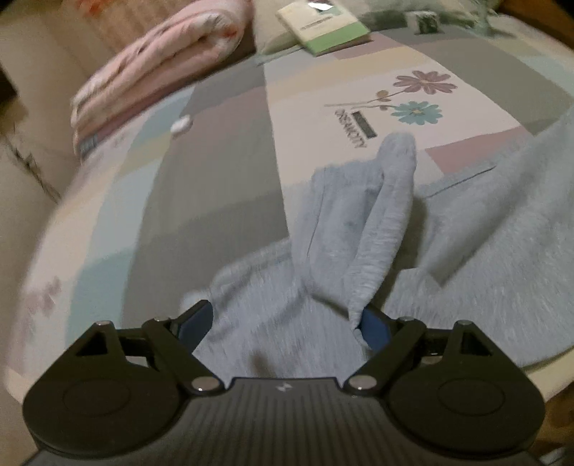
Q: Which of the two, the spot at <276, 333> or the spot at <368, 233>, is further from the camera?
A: spot at <276, 333>
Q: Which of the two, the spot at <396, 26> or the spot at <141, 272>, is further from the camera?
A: spot at <396, 26>
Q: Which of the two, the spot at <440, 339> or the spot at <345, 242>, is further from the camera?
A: spot at <345, 242>
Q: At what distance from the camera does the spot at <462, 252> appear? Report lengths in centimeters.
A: 18.2
